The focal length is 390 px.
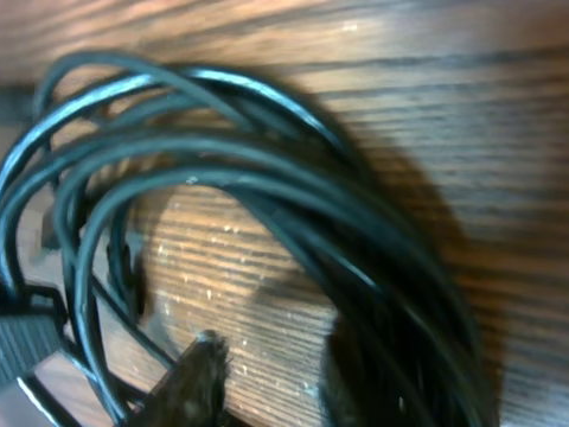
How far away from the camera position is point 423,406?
7.6 centimetres

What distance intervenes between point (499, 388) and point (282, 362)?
55mm

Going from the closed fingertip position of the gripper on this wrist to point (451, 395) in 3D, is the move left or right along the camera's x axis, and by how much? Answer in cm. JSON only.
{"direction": "right", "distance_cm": 3.4}

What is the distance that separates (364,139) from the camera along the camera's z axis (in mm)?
77

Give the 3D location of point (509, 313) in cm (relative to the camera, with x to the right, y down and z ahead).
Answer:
(4.3, 1.9, 7.4)

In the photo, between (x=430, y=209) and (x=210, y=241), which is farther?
(x=210, y=241)

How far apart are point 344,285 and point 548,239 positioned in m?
0.037

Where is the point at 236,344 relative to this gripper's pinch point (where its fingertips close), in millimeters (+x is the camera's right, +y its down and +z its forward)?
(-13, 6, 24)

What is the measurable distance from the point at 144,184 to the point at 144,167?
0.023 meters

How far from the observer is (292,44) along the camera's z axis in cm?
7.8

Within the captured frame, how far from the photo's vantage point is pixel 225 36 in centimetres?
8.5

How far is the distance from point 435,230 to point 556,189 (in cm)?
2.1

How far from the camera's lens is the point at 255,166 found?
0.077 meters

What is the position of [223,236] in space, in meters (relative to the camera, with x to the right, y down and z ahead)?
(-0.017, 0.006, 0.106)

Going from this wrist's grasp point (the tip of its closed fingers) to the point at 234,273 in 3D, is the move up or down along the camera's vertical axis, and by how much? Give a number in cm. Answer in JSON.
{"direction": "up", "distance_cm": 1.7}

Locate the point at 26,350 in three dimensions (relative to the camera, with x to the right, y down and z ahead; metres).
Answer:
(-0.072, 0.038, 0.106)

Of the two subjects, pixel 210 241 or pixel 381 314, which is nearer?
pixel 381 314

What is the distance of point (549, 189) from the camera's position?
6.4 cm

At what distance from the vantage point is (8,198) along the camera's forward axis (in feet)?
0.322

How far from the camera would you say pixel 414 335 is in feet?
0.248

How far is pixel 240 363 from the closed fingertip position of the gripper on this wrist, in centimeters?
3.2

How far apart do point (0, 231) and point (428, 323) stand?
10.8cm

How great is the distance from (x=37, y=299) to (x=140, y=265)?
0.032m

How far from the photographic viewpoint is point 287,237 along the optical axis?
0.269 ft

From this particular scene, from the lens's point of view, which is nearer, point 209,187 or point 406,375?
point 406,375
